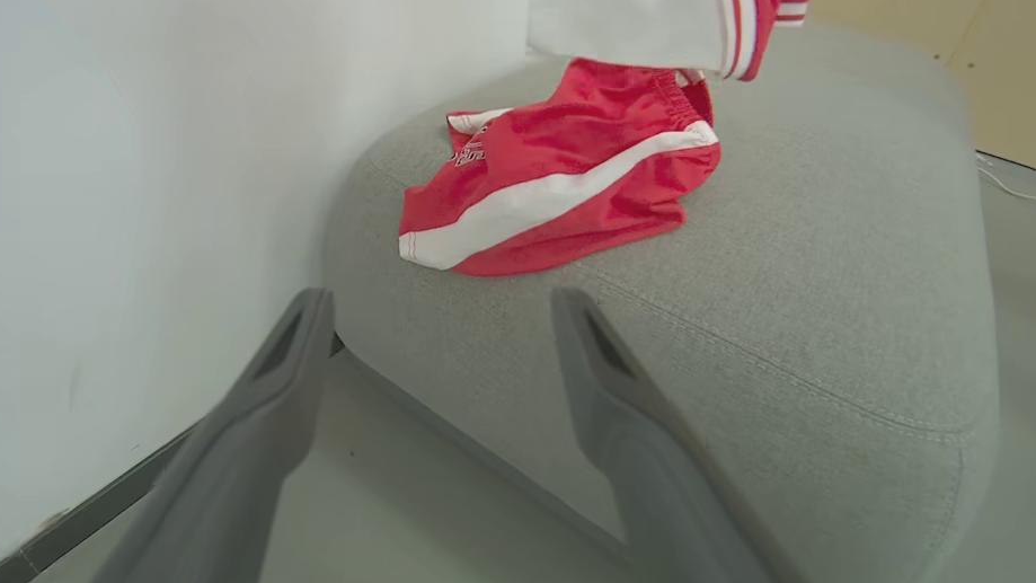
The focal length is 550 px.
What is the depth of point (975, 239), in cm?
49.6
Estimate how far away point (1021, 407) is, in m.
0.860
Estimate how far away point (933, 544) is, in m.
0.343
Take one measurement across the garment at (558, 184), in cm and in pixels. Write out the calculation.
True size: about 12.9 cm
Endpoints: (533, 104), (581, 256)
Apparent size = sqrt((581 - 533)^2 + (256 - 104)^2) = 159 px
